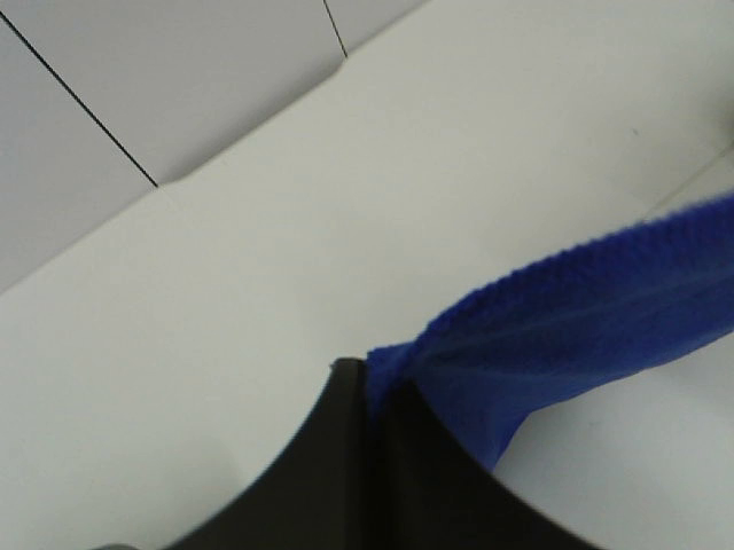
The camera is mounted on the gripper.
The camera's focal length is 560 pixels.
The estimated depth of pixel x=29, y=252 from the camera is eight hundred ninety millimetres.
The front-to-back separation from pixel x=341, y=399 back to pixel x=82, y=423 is six hundred nine millimetres.
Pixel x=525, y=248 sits six hundred sixty millimetres from the camera.
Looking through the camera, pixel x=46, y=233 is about eight hundred eighty-eight millimetres away.
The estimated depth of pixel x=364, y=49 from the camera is one thousand twenty millimetres.
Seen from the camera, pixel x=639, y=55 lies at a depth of seven hundred ninety millimetres.
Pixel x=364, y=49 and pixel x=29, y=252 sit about six hundred forty-nine millimetres from each other.
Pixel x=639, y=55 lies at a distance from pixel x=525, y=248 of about three hundred fifty-three millimetres.
